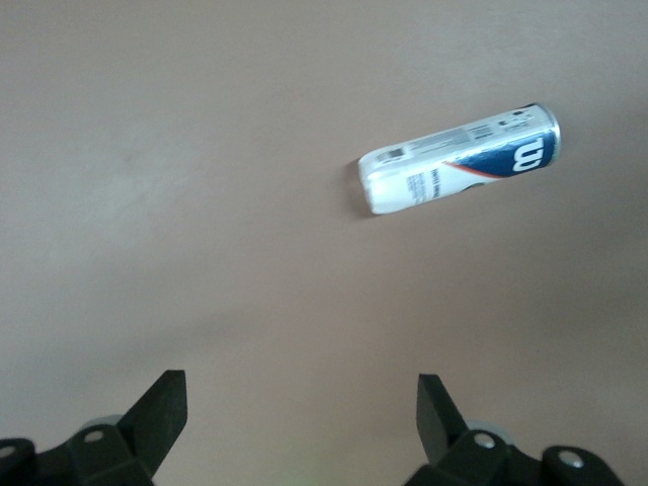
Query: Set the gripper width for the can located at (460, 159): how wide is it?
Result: ~2.7 inches
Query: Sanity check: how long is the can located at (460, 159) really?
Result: ~8.6 inches
